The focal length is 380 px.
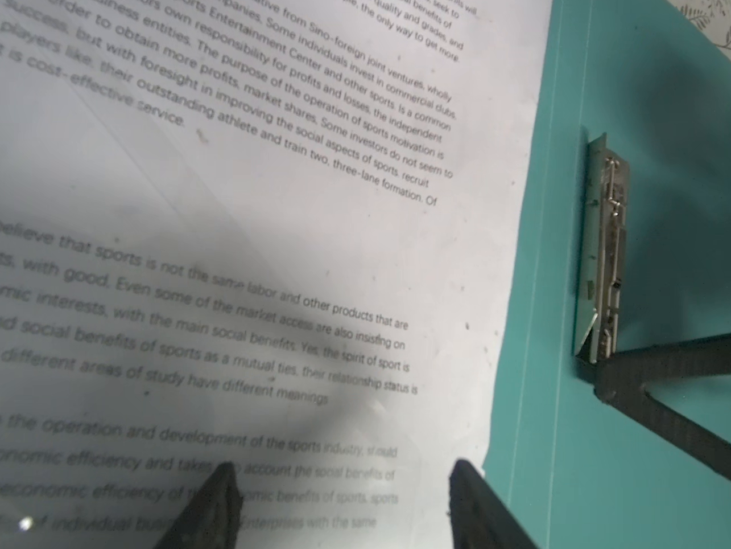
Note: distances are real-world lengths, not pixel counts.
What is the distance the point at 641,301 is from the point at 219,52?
0.211m

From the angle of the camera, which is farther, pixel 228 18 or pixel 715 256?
pixel 715 256

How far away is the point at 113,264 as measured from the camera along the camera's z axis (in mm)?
92

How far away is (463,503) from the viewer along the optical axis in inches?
3.37

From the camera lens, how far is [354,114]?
0.127 meters

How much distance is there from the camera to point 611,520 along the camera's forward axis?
174 mm

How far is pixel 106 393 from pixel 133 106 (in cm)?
6.8

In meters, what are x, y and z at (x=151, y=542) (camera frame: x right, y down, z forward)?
(-0.053, 0.061, 0.092)

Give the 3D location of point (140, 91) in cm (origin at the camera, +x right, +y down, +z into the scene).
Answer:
(-6.0, -4.5, 9.7)

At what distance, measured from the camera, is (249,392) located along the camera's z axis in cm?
10.5

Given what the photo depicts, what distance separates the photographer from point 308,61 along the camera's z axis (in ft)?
0.394

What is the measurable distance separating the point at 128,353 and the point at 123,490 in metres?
0.030

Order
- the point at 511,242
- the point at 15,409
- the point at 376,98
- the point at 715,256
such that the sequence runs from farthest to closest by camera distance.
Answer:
the point at 715,256 > the point at 511,242 > the point at 376,98 > the point at 15,409

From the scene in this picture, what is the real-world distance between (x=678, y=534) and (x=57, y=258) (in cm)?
27.5

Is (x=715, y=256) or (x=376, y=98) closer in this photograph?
(x=376, y=98)

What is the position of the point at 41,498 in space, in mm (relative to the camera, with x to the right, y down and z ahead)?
(-72, 47, 82)

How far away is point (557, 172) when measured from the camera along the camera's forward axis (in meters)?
0.175

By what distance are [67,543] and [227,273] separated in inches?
2.64

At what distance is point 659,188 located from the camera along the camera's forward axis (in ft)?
0.697

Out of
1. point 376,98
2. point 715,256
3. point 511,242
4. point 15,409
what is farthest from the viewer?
point 715,256

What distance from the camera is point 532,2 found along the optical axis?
0.174 metres

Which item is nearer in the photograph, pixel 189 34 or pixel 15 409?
pixel 15 409

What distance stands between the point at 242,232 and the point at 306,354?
0.126 ft
